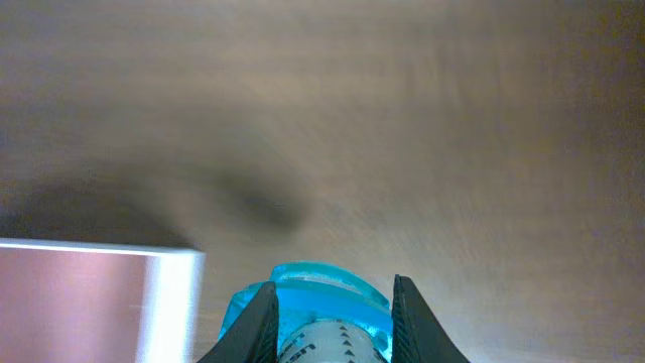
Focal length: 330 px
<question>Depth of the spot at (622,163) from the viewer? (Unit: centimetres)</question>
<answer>34.8 cm</answer>
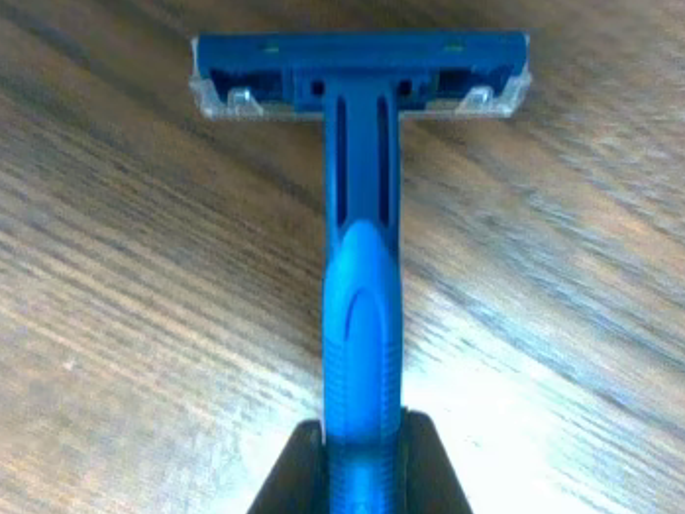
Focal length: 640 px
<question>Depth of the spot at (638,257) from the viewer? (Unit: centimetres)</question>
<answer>10.5 cm</answer>
